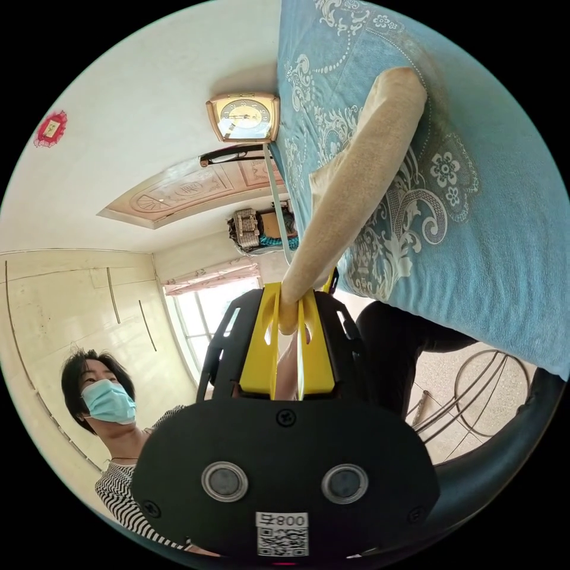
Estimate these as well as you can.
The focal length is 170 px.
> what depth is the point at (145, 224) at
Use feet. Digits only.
5.3
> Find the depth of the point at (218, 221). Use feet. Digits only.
7.6
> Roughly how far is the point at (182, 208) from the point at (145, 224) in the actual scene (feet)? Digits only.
1.9
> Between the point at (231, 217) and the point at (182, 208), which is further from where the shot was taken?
point at (231, 217)
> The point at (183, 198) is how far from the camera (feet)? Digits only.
4.9
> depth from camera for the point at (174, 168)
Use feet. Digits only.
3.1
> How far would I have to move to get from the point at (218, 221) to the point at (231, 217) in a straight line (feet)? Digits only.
0.8
